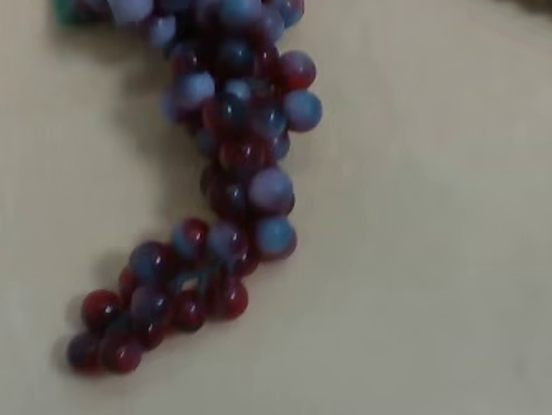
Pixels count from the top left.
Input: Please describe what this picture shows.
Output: The picture shows a slightly blurry bunch of dark red and bluish-purple grapes, possibly artificial, curving across a plain pale surface.
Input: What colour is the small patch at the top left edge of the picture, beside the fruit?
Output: Dark teal green
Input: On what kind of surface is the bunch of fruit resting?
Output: The bunch of fruit is resting on a plain, pale surface.
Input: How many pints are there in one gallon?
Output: Eight pints
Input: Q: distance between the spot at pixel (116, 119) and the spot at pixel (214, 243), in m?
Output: 0.094m
